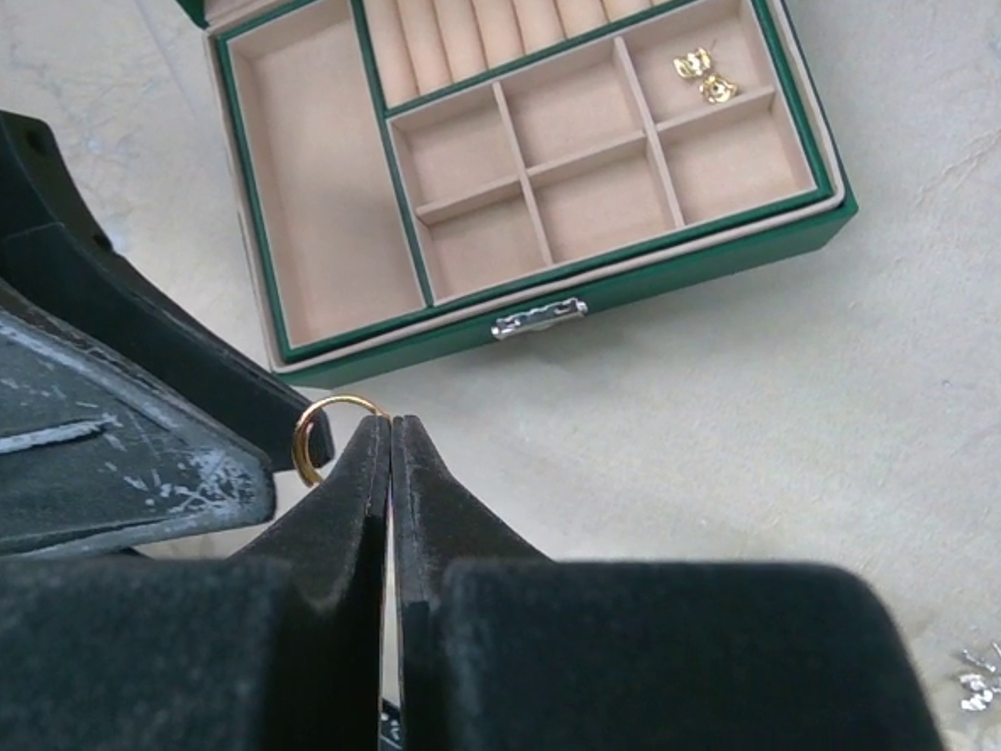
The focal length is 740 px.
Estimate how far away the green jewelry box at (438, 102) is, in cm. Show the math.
Physical size ≈ 22.3 cm
Opposite edges: (233, 163), (781, 2)
Size in pixels = √((781 - 233)² + (163 - 2)²) = 571 px
Depth = focal length · physical size / size in pixels = 740 · 22.3 / 571 = 28.9 cm
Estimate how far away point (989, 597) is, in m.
0.274
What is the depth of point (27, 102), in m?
0.448
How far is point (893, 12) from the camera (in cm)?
30.1
